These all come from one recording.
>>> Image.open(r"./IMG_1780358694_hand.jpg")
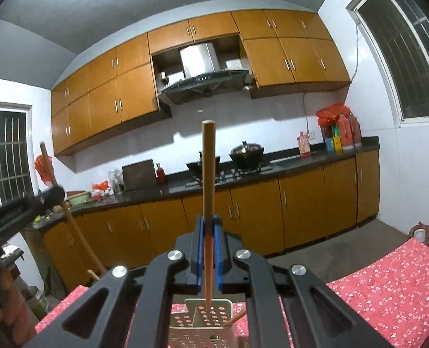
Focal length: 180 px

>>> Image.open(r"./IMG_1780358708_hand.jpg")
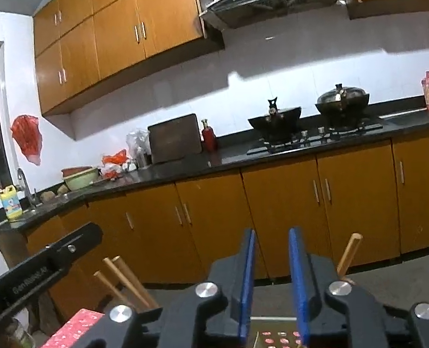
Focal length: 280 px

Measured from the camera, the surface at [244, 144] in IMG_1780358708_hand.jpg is 1.8 m away.
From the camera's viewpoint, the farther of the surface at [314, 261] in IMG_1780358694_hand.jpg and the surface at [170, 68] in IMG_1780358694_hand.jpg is the surface at [170, 68] in IMG_1780358694_hand.jpg.
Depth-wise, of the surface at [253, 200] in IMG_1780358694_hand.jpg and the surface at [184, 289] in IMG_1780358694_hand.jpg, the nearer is the surface at [184, 289] in IMG_1780358694_hand.jpg.
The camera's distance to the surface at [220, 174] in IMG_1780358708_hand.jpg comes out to 1.4 m.
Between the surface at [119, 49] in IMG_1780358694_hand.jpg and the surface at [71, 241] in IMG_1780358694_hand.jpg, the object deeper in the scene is the surface at [119, 49] in IMG_1780358694_hand.jpg.
